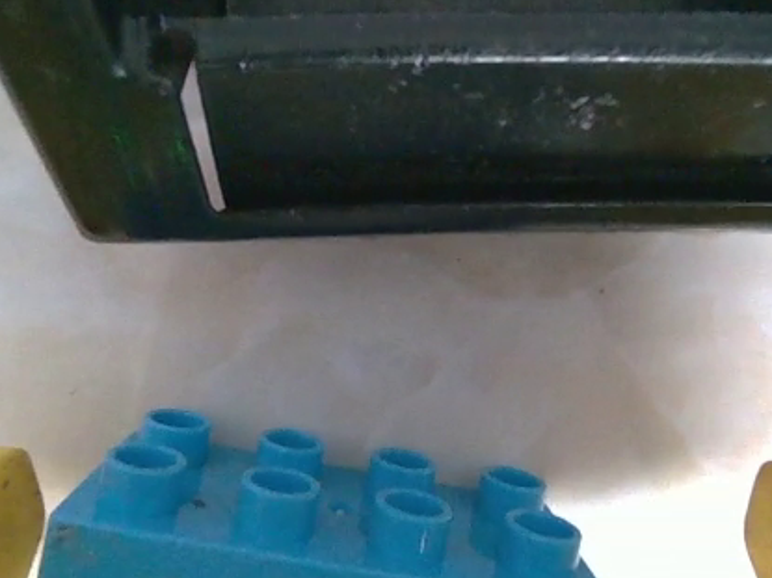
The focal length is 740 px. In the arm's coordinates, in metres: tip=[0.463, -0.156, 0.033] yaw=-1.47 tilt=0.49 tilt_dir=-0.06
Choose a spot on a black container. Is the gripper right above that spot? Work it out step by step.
Black container: pixel (441, 28)
Where the gripper would land: (395, 492)
Offset right in the picture ≈ 0.001 m
Offset up in the picture ≈ 0.051 m
Picture right, in the arm's axes = (cos(yaw), sin(yaw)) = (cos(-1.47), sin(-1.47)) = (0.101, -0.995)
Picture up, in the arm's axes = (-sin(yaw), cos(yaw)) = (0.995, 0.101)
Move = offset right × picture right + offset up × picture up = 0.001 × (0.101, -0.995) + 0.051 × (0.995, 0.101) = (0.051, 0.004) m
Target = tip + move = (0.463, -0.156) + (0.051, 0.004) = (0.514, -0.152) m
Length of the move = √(0.051² + 0.004²) = 0.051 m
Lined up (within 0.02 m)? 0.051 ≥ 0.02, so no
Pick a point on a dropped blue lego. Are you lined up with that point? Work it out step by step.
Dropped blue lego: pixel (198, 552)
Where the gripper would land: (395, 492)
Offset right in the picture ≈ -0.022 m
Offset up in the picture ≈ -0.001 m
Picture right, in the arm's axes = (cos(yaw), sin(yaw)) = (cos(-1.47), sin(-1.47)) = (0.101, -0.995)
Picture up, in the arm's axes = (-sin(yaw), cos(yaw)) = (0.995, 0.101)
Move = offset right × picture right + offset up × picture up = -0.022 × (0.101, -0.995) + (-0.001) × (0.995, 0.101) = (-0.003, 0.022) m
Target = tip + move = (0.463, -0.156) + (-0.003, 0.022) = (0.460, -0.134) m
Length of the move = √((-0.003)² + 0.022²) = 0.022 m
Lined up (within 0.02 m)? 0.022 ≥ 0.02, so no
